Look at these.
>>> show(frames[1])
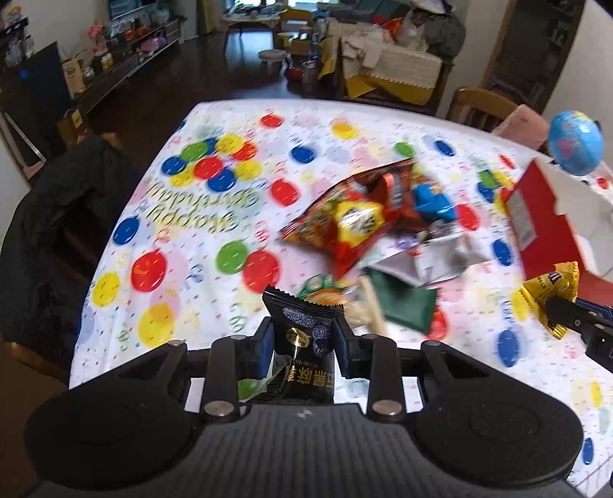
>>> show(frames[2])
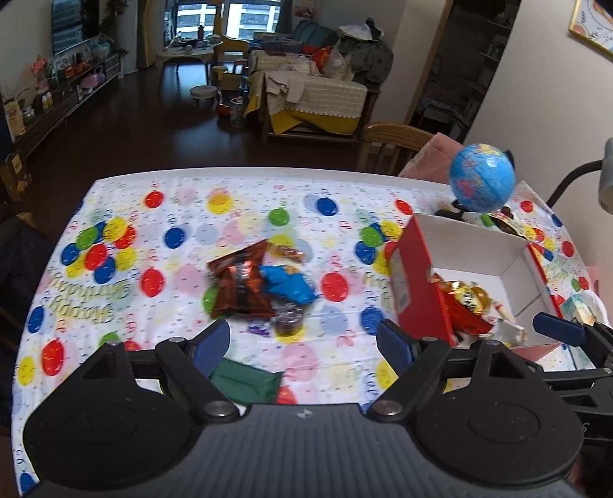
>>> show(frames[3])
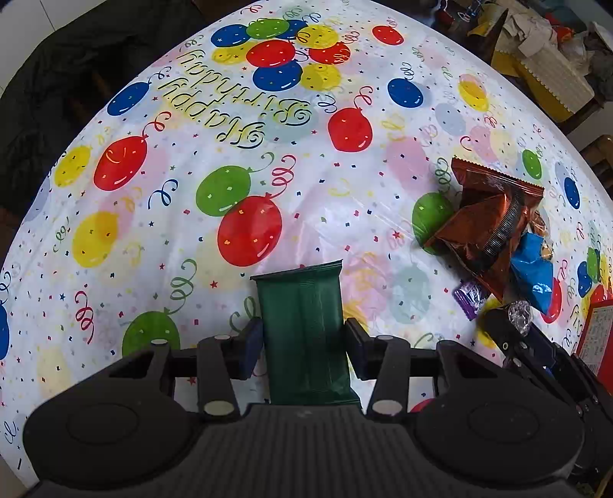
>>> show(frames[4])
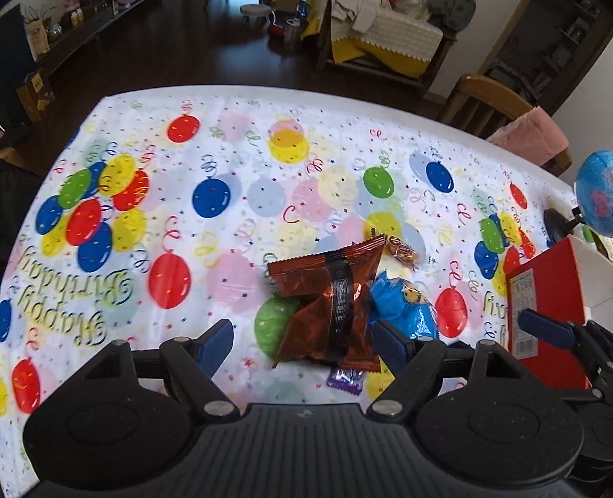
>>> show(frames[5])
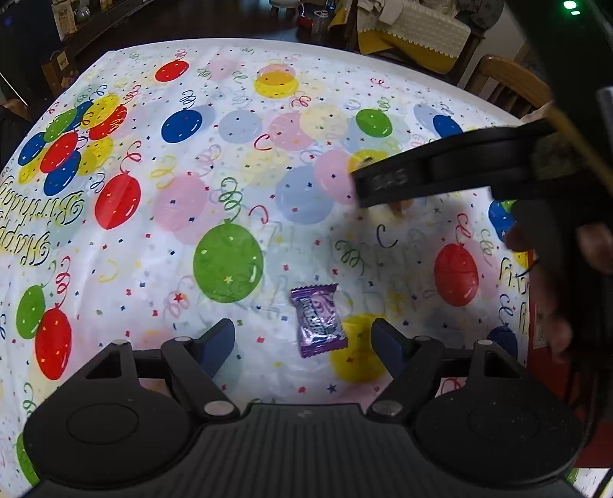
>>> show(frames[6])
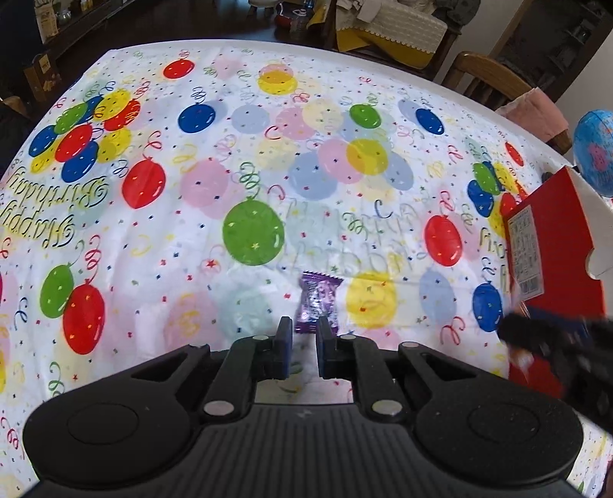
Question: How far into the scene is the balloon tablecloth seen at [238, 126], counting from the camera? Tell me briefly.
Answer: I'd estimate 24.0 cm.

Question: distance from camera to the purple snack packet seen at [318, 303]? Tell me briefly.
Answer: Maybe 18.9 cm.

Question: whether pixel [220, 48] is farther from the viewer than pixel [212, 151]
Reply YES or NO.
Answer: YES

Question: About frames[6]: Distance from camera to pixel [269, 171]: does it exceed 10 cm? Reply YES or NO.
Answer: YES

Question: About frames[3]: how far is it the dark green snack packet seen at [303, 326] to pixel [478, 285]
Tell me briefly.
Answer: Just about 14.0 cm.

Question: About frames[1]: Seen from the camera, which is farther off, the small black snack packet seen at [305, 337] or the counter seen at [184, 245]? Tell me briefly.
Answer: My answer is the counter.

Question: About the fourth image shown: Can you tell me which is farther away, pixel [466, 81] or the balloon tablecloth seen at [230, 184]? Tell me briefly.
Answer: That's pixel [466, 81].

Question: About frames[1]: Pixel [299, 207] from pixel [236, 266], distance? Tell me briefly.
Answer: Roughly 10.7 cm.

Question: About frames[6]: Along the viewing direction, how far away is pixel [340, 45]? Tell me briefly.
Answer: 140.0 cm or so.

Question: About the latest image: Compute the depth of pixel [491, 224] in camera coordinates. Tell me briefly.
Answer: I'd say 25.5 cm.

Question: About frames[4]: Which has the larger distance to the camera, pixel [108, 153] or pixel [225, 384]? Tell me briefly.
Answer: The farther one is pixel [108, 153].

